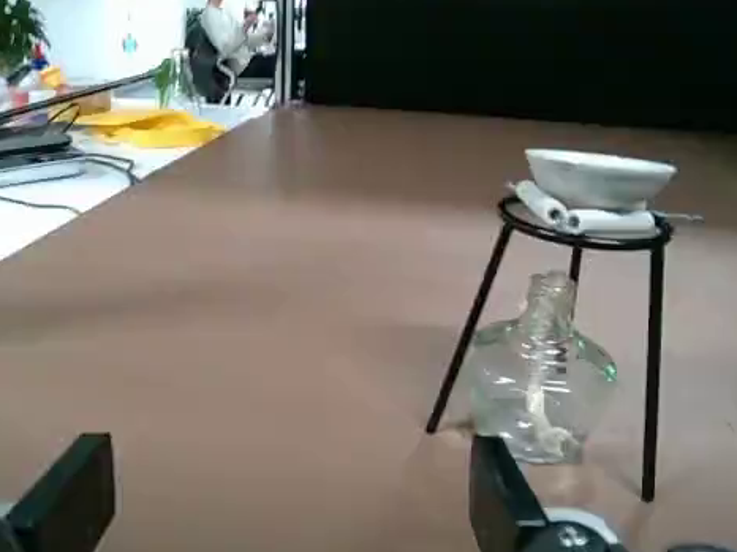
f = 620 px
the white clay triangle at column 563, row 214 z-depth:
27.5 cm
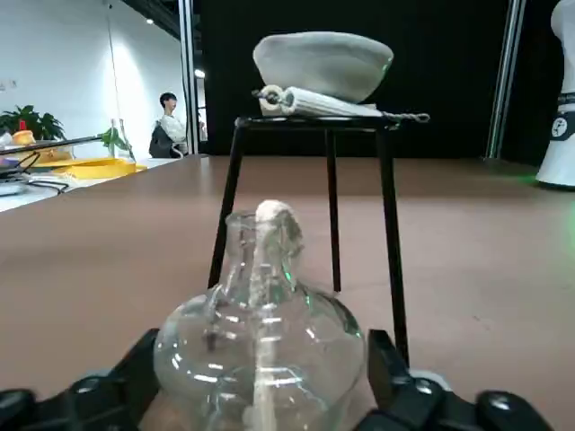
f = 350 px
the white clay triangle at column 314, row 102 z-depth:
14.1 cm
